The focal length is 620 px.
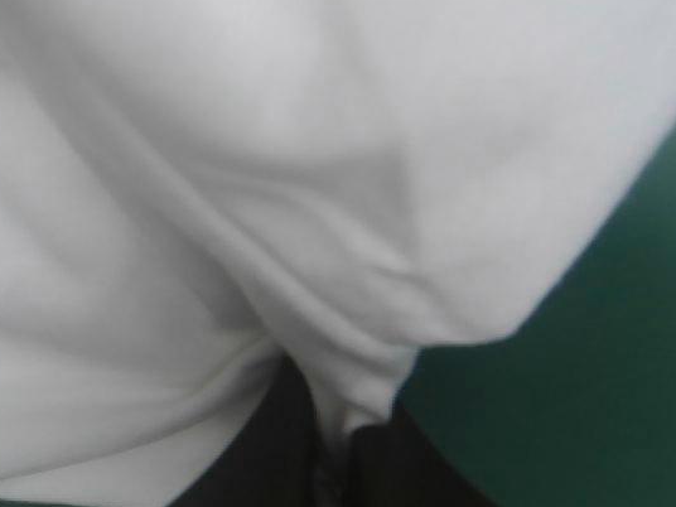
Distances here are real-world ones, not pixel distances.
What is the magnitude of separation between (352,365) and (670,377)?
2.38 inches

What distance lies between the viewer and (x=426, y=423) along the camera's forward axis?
0.129 metres

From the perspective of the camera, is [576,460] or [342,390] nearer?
[342,390]

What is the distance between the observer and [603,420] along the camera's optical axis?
126mm

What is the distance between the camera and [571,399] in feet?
0.404

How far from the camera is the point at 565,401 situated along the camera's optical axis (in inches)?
4.87

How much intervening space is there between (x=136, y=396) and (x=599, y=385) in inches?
3.49

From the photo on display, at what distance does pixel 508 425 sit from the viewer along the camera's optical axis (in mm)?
128

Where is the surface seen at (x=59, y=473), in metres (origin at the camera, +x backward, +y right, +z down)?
(-0.130, -0.057, 0.045)

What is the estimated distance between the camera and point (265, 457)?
8.3cm

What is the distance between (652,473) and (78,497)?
0.390ft

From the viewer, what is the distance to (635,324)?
0.114 m

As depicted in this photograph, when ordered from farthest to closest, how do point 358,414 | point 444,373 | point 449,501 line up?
point 444,373, point 358,414, point 449,501

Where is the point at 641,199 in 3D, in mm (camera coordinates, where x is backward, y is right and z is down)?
(-101, 48, -9)

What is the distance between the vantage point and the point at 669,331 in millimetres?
114

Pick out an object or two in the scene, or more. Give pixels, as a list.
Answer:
- T-shirt [299, 178]

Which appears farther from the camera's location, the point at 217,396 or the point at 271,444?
the point at 217,396

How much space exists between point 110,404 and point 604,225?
0.313 ft
